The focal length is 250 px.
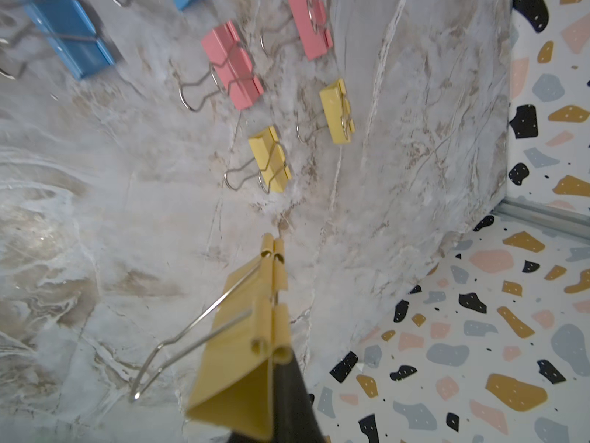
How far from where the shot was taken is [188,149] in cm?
19.7

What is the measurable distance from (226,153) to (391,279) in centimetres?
32.0

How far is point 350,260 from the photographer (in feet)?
1.131

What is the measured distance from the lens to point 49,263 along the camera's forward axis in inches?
6.92

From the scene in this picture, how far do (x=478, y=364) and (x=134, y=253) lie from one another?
50.6cm

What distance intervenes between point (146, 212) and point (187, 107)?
86mm

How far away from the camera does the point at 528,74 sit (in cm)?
38.8

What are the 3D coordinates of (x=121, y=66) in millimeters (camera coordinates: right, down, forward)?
(-117, -98, 159)

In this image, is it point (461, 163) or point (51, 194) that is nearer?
point (51, 194)

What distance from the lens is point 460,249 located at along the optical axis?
0.536 metres

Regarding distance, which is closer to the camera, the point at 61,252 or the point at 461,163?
the point at 61,252

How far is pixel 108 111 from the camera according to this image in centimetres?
16.3

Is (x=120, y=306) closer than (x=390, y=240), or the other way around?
(x=120, y=306)

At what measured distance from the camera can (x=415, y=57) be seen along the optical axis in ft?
0.916

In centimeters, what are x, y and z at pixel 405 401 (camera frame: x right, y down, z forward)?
(17.6, 27.1, 41.7)

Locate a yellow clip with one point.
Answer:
(246, 345)

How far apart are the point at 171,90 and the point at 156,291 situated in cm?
16.3

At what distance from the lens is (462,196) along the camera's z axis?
42.3 cm
